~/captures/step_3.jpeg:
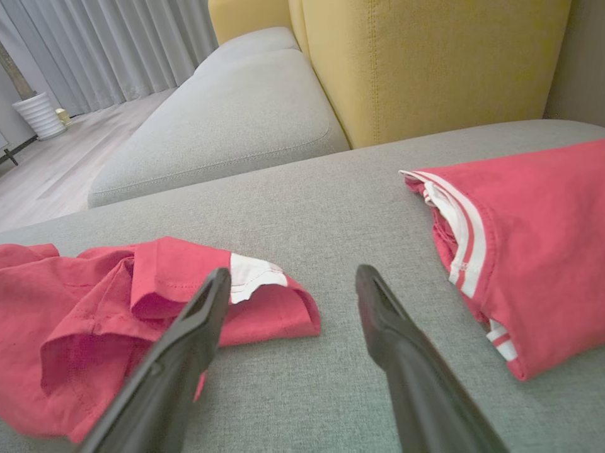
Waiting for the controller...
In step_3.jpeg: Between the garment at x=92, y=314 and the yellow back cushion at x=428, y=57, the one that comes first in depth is the garment.
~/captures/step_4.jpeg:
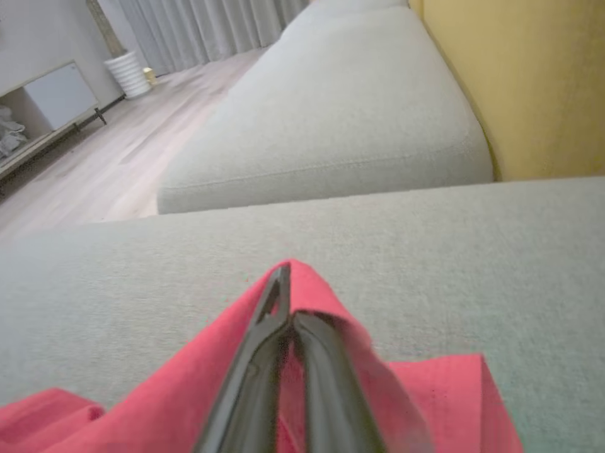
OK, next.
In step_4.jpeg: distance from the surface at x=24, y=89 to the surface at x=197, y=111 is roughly 1.146 m
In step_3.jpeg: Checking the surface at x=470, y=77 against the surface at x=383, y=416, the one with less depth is the surface at x=383, y=416.
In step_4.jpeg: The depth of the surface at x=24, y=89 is 1.991 m.
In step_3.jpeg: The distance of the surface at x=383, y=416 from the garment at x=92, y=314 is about 0.174 m.
